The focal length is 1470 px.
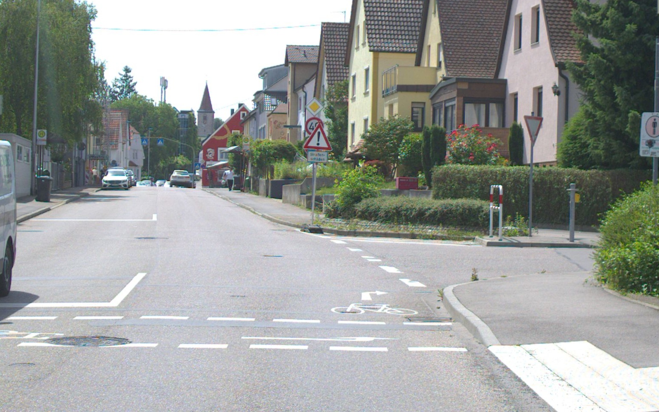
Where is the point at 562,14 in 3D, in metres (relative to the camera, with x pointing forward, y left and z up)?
(49.23, -7.80, 6.36)

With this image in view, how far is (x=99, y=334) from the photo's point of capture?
48.1 ft

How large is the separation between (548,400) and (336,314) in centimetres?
692

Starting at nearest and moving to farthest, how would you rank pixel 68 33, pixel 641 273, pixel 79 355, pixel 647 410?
pixel 647 410 → pixel 79 355 → pixel 641 273 → pixel 68 33

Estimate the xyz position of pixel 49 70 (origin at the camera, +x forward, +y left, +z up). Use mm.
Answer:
(70308, 13442, 6486)

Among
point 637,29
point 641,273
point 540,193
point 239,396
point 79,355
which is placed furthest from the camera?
point 540,193

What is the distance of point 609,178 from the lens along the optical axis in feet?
123

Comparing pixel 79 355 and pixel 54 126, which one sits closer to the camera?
pixel 79 355

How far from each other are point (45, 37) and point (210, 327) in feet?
186

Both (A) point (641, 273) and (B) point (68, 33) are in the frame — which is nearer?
(A) point (641, 273)

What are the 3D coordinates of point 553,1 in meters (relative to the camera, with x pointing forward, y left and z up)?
(50.42, -7.70, 6.98)

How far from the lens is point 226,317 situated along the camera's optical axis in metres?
16.3

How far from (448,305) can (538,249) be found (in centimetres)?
1432

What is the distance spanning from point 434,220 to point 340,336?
2343 centimetres

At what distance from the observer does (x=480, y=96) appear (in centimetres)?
5460

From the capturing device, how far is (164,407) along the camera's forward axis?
1009cm

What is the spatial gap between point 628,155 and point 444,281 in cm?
1533

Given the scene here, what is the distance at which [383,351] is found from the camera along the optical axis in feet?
44.6

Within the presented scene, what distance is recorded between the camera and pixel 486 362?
12.8 meters

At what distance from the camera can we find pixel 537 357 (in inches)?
509

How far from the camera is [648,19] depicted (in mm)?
36837

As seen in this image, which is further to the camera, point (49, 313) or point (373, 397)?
point (49, 313)

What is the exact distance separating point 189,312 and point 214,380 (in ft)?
17.5
